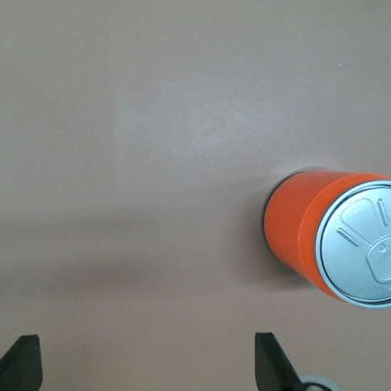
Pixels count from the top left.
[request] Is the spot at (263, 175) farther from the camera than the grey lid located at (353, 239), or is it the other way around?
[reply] The spot at (263, 175) is the more distant one.
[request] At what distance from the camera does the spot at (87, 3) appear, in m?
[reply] It's roughly 0.602 m from the lens.
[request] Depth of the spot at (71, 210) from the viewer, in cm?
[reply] Roughly 63.1 cm from the viewpoint.
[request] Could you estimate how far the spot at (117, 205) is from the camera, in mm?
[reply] Looks like 637 mm.
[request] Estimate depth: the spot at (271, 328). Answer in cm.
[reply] Roughly 68.4 cm from the viewpoint.
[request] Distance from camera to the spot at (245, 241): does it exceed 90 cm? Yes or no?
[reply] No.
